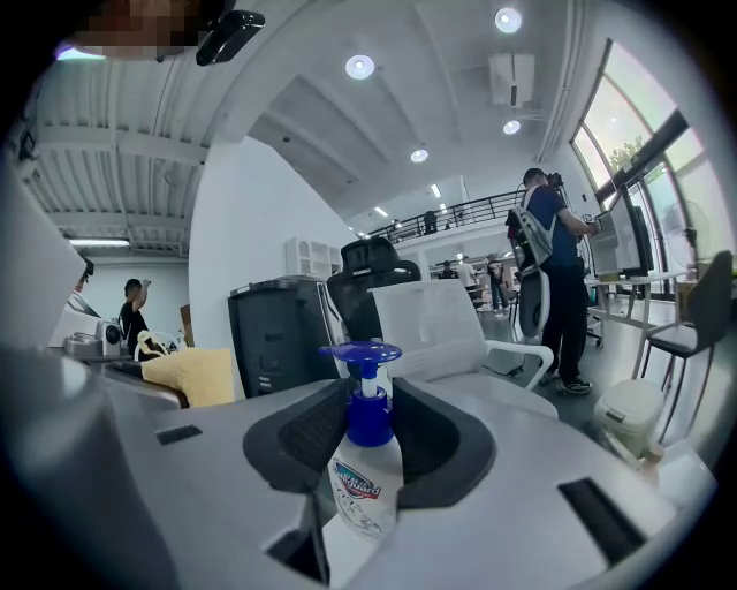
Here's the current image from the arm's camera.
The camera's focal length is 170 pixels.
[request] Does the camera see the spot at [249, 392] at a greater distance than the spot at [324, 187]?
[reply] No
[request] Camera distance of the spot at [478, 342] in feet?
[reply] Depth: 2.2 feet.
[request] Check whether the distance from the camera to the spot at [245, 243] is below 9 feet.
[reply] Yes
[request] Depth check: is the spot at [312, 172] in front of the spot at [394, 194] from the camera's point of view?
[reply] Yes
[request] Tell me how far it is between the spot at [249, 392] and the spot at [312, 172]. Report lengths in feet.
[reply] ~18.8 feet
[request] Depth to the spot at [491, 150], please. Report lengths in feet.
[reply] Depth: 11.5 feet.
